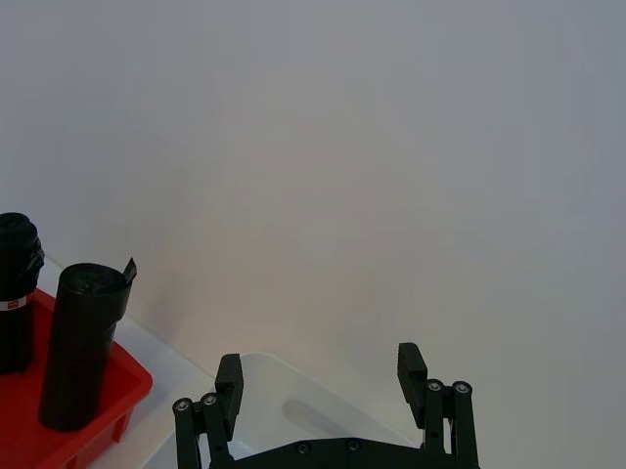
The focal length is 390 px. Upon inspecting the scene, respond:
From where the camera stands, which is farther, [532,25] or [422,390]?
[532,25]

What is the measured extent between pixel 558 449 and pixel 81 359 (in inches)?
15.57

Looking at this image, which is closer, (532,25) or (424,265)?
(532,25)

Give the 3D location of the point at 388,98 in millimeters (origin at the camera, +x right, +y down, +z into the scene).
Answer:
(58, -104, 290)

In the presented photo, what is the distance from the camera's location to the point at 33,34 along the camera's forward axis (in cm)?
40.9

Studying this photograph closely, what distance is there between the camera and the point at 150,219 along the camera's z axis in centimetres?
42.0

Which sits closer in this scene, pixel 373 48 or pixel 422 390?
pixel 422 390

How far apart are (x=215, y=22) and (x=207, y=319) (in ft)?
0.976

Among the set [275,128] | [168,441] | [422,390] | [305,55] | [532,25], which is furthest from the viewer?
[275,128]

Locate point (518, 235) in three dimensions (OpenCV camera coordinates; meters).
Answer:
(0.152, 0.001, 0.281)

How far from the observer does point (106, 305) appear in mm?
284

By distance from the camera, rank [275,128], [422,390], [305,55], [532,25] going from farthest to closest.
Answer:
1. [275,128]
2. [305,55]
3. [532,25]
4. [422,390]

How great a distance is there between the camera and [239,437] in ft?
1.276

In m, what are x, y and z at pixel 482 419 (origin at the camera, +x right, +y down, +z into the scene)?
(0.150, 0.162, 0.335)

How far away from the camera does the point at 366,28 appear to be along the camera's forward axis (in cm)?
28.3

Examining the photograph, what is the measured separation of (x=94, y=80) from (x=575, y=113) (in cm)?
43.1

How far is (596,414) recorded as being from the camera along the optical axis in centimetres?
29.5

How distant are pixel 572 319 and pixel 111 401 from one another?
393 millimetres

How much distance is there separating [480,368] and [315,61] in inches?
11.30

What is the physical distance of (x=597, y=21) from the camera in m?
0.231

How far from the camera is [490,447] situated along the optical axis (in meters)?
0.340

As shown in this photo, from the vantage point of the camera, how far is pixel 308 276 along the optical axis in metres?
0.362

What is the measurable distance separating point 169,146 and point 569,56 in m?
0.336
